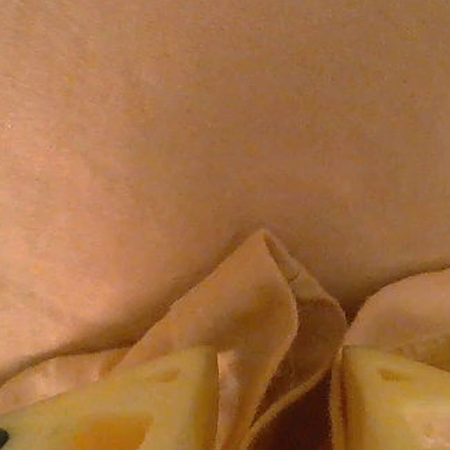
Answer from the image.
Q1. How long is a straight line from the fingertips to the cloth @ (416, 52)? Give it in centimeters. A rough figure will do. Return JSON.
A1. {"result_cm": 6}

